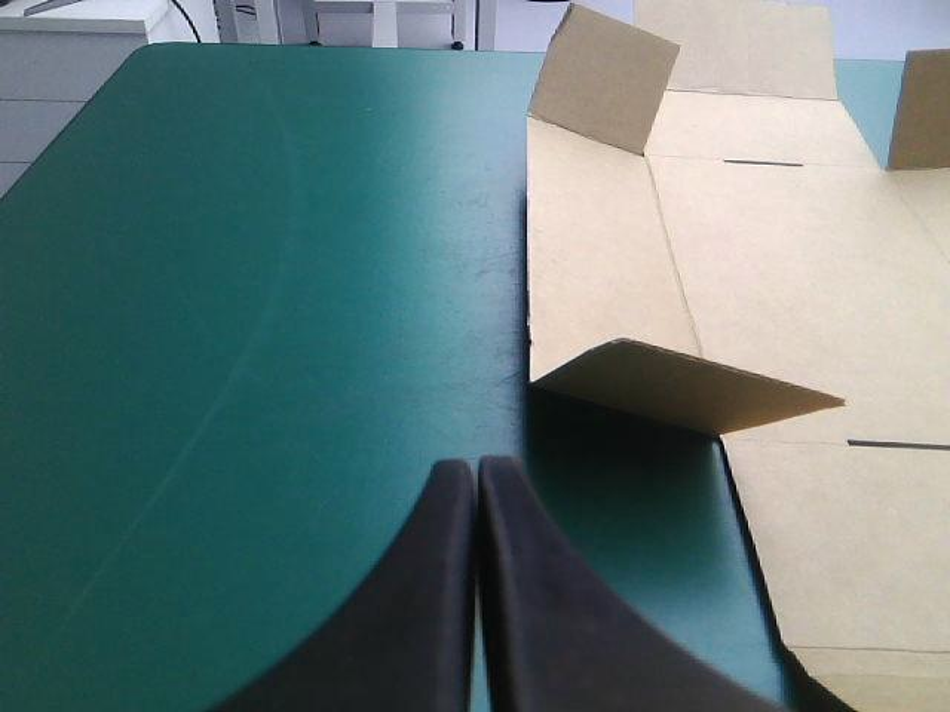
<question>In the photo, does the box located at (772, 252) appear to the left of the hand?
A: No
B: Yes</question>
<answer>A: No</answer>
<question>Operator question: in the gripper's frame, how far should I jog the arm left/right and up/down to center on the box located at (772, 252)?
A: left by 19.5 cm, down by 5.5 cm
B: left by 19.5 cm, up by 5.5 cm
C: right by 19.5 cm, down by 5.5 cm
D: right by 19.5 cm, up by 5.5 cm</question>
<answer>C: right by 19.5 cm, down by 5.5 cm</answer>
